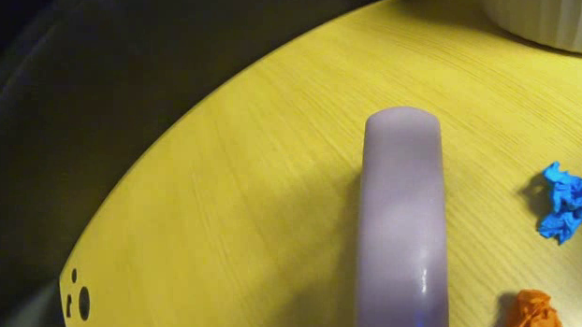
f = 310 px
<question>How far from the yellow wood-grain desktop at 249,231 is the broom at 402,249? In mm, please.</question>
<answer>133</answer>
<question>Please report the distance between the lens and the broom at 402,249. In mm, please.</question>
<answer>91</answer>
<question>What is the depth value of point 479,180? In mm, please.</question>
<answer>146</answer>
<question>From the camera, how far is the yellow wood-grain desktop at 249,231? In mm, please.</question>
<answer>204</answer>
<question>Point 191,95 closer than point 339,310? Return a boolean.</question>
<answer>false</answer>
